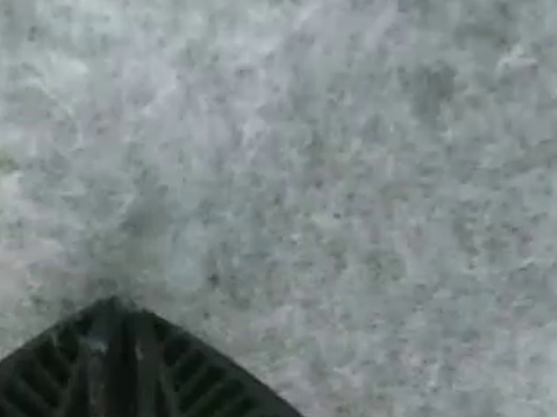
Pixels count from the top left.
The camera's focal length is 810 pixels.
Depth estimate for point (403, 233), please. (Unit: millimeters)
123 millimeters
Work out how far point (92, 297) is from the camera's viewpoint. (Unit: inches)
4.6 inches
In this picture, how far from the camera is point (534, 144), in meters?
0.122 meters
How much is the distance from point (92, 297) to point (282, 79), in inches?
1.6 inches
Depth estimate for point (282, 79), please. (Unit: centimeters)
11.2 centimeters
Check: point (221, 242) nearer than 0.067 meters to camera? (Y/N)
N
